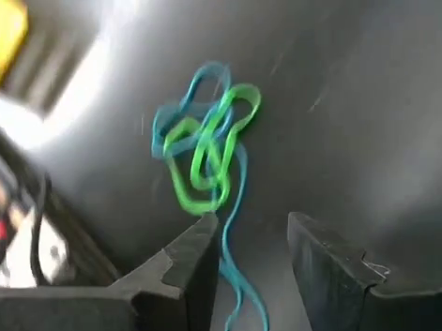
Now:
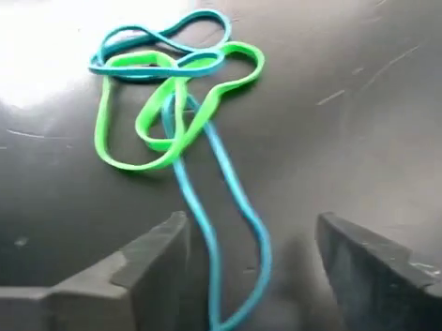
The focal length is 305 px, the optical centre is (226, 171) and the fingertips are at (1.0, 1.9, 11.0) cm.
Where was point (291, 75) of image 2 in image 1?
[282, 94]
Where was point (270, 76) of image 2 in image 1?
[269, 100]
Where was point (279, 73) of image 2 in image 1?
[274, 95]
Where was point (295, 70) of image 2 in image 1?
[283, 89]
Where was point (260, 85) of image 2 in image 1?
[264, 112]
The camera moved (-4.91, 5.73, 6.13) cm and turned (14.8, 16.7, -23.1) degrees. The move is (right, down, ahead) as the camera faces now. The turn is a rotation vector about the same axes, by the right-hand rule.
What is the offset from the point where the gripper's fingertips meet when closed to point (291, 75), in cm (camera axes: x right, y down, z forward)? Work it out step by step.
In image 1: (282, 94)
Lens distortion: small
With the camera's turn undone = (282, 94) rotated by (-14.8, -16.7, 23.1) degrees = (203, 183)
Disparity in y = 183 - 75 = 108 px
Pixels from centre = 183 - 171 = 12 px
Depth = (focal length × move down - pixels from centre × move ahead) / disparity = (305 × 5.73 - 12 × 6.13) / 108 = (1747.65 - 73.56) / 108 = 1674.09 / 108 = 15.5 cm
Right of the camera = (x - centre x) × depth / focal length = (291 - 226) × 15.5 / 305 = 3.3 cm
Down from the camera = (y - centre y) × depth / focal length = (75 - 171) × 15.5 / 305 = -4.9 cm
From the fingertips = (right, down, depth) - fingertips = (3.3, -4.9, 15.5) - (1.0, 1.9, 11.0) = (2.3, -6.8, 4.5) cm
Between the fingers? no
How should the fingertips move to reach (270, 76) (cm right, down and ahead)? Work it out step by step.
In image 1: (269, 100)
Lens distortion: small
With the camera's turn undone = (269, 100) rotated by (-14.8, -16.7, 23.1) degrees = (190, 183)
Disparity in y = 183 - 76 = 107 px
Pixels from centre = 183 - 171 = 12 px
Depth = (focal length × move down - pixels from centre × move ahead) / disparity = (305 × 5.73 - 12 × 6.13) / 107 = (1747.65 - 73.56) / 107 = 1674.09 / 107 = 15.6 cm
Right of the camera = (x - centre x) × depth / focal length = (270 - 226) × 15.6 / 305 = 2.3 cm
Down from the camera = (y - centre y) × depth / focal length = (76 - 171) × 15.6 / 305 = -4.9 cm
From the fingertips = (right, down, depth) - fingertips = (2.3, -4.9, 15.6) - (1.0, 1.9, 11.0) = (1.3, -6.8, 4.6) cm
Between the fingers? no
